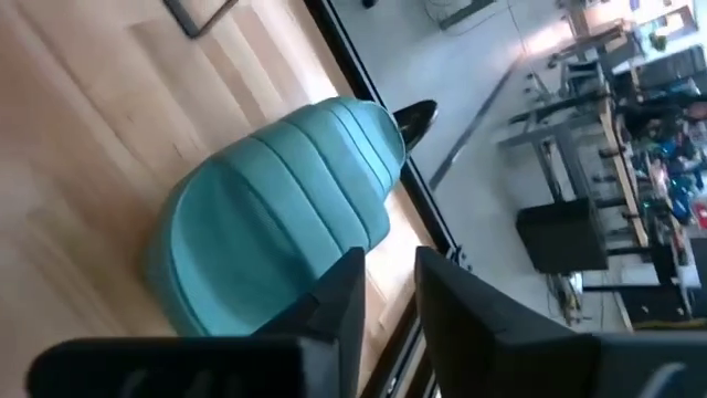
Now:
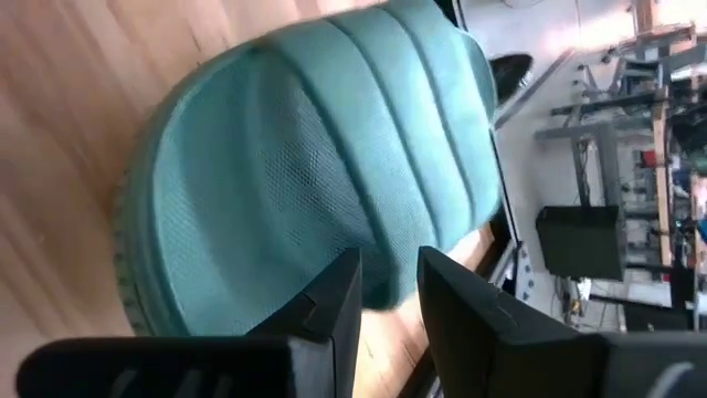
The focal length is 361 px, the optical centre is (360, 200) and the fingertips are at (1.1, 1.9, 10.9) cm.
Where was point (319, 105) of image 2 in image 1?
[255, 191]
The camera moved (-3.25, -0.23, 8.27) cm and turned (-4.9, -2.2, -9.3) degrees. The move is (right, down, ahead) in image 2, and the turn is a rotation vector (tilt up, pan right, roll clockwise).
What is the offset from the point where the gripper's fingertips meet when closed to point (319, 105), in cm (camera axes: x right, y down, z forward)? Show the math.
Same point in image 1: (255, 191)
Lens distortion: small
With the camera's turn undone = (255, 191) rotated by (4.9, 2.2, 9.3) degrees = (274, 145)
Disparity in x = 274 - 319 = -45 px
Pixels from centre = 274 - 360 = -86 px
Depth = (focal length * move right - pixels from centre * move ahead) / disparity = (361 * (-3.25) - (-86) * 8.27) / (-45) = (-1173.25 - (-711.22)) / (-45) = -462.03 / (-45) = 10.3 cm
Right of the camera = (x - centre x) * depth / focal length = (319 - 360) * 10.3 / 361 = -1.2 cm
Down from the camera = (y - centre y) * depth / focal length = (105 - 200) * 10.3 / 361 = -2.7 cm
From the fingertips = (right, down, depth) - fingertips = (-1.2, -2.7, 10.3) - (1.1, 1.9, 10.9) = (-2.3, -4.6, -0.6) cm
Would closing now pinch that exact spot? no
